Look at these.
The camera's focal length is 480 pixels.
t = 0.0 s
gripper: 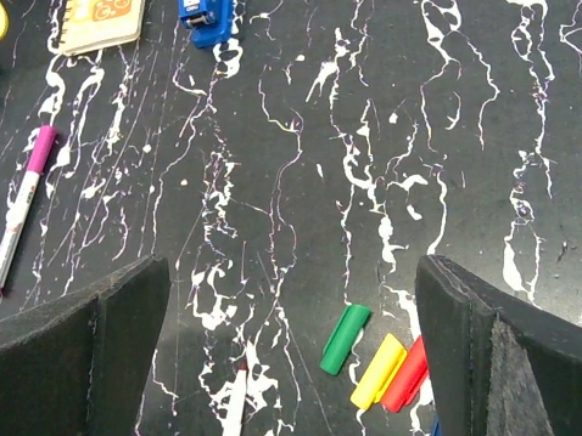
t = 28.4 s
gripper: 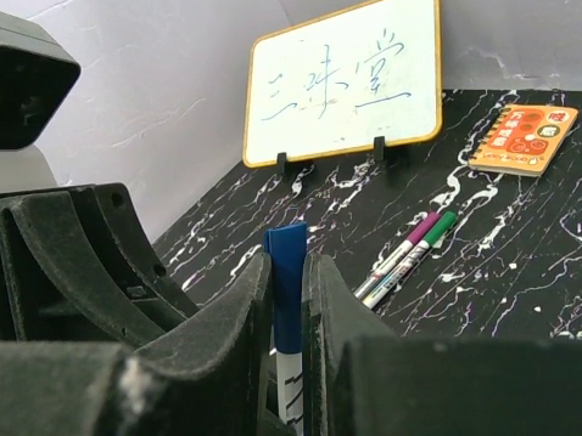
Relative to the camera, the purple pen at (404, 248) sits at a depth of forty-six centimetres.
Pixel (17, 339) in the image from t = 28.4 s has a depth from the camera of fifteen centimetres.
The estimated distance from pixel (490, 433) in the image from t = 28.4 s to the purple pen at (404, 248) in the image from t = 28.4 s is forty-four centimetres.
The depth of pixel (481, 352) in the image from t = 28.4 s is three centimetres.
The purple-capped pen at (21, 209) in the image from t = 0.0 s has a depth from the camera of thirty-eight centimetres.
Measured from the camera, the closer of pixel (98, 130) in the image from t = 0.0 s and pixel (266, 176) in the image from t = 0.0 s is pixel (266, 176) in the image from t = 0.0 s.
